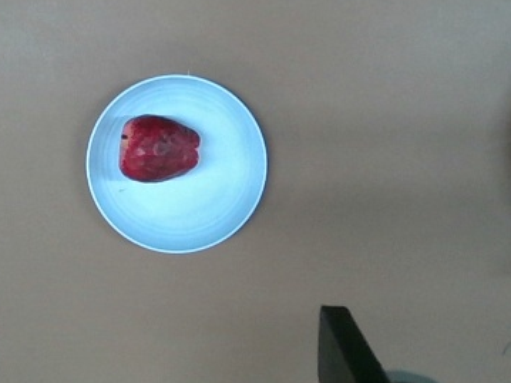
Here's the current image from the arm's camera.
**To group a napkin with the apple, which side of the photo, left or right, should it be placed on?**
left

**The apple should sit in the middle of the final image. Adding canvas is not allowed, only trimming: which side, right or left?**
right

